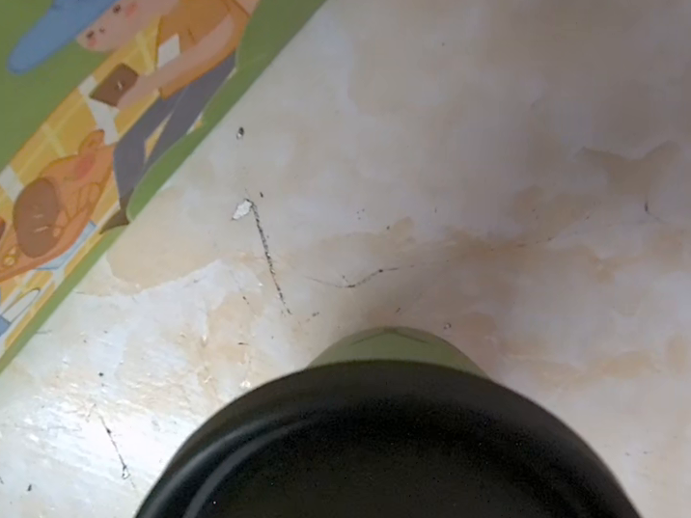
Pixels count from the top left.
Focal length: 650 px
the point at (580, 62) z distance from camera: 0.19 metres
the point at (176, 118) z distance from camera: 0.18 metres
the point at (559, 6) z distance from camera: 0.19 metres
